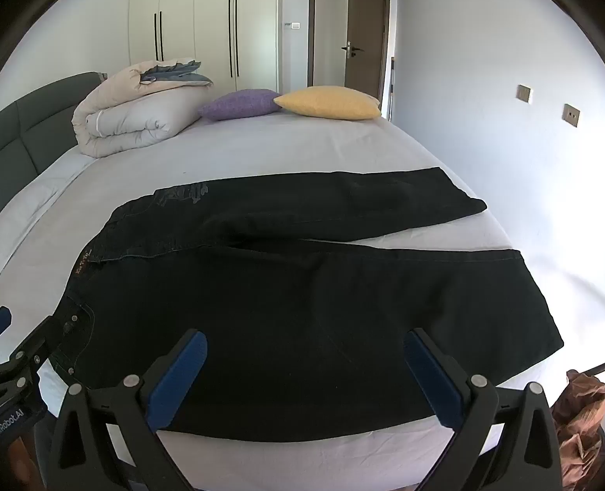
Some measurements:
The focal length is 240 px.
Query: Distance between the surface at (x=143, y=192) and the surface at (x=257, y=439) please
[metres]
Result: 0.554
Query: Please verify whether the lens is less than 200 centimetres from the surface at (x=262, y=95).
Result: Yes.
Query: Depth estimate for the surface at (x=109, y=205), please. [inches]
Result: 17.2
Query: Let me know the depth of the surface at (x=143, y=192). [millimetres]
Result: 471
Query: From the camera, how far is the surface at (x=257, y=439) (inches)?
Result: 5.3
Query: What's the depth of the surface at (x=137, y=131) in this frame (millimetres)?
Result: 799
